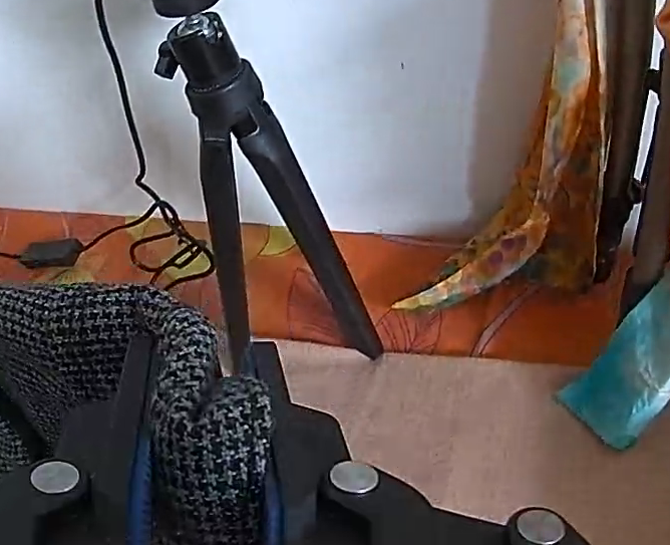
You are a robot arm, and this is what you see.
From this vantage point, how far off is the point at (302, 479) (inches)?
About 3.3 in.
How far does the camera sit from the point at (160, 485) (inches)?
Roughly 3.7 in from the viewpoint.
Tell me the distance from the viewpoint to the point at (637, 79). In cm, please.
Around 24.0 cm.
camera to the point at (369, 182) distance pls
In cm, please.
Depth: 38.5 cm.
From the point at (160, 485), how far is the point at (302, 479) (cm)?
Roughly 2.6 cm in a straight line.
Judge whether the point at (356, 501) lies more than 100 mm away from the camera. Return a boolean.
False
